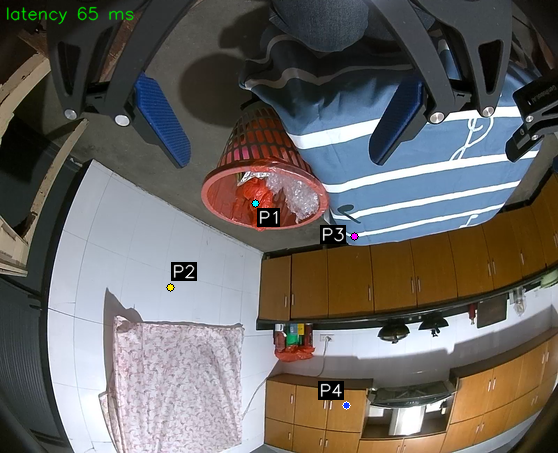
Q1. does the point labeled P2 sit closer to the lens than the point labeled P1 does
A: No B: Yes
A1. A

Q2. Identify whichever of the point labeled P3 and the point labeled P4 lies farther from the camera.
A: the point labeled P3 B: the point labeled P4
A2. B

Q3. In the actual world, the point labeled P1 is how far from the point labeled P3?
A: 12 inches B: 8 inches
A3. A

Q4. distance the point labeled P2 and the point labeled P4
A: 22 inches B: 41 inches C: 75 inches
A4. C

